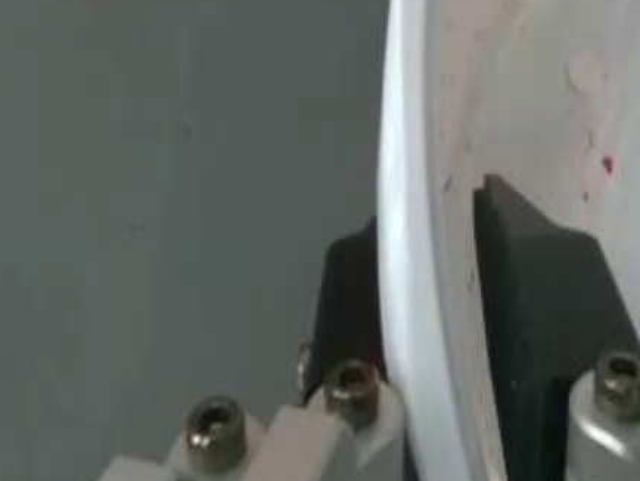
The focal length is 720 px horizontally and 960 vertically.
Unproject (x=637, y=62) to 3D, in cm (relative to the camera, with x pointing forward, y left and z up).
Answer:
(18.0, -8.5, 3.5)

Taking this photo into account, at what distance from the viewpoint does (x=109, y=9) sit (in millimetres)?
178

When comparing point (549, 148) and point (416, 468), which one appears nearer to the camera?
point (416, 468)

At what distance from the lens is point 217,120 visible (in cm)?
17.6

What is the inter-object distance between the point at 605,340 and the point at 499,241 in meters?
0.023

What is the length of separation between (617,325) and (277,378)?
88 millimetres

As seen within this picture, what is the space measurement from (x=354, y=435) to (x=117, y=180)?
0.338 feet

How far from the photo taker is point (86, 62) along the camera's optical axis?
0.176 metres

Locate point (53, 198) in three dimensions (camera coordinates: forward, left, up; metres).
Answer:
(0.171, 0.061, 0.008)

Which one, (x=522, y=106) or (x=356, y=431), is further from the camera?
(x=522, y=106)

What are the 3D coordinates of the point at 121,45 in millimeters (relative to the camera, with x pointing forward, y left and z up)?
(177, 48, 36)

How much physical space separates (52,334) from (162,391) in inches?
1.04

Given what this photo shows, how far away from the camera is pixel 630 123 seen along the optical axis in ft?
0.586

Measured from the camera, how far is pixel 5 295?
0.168 metres

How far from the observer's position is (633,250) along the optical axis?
175 mm

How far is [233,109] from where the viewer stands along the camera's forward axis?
176 mm

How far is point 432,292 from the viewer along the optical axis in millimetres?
87

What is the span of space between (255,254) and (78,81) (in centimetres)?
5.3

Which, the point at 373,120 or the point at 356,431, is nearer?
the point at 356,431

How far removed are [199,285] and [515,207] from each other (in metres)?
0.081

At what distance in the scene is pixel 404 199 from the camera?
3.38 inches
